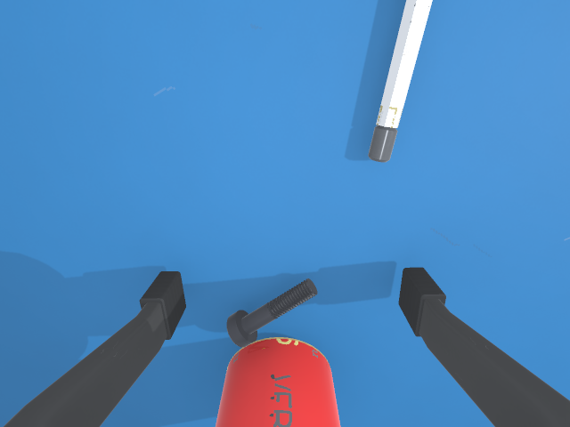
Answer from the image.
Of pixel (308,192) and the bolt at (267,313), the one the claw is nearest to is the bolt at (267,313).
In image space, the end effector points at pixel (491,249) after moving up.
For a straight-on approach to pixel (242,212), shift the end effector 0.02 m to the left and 0.03 m up.
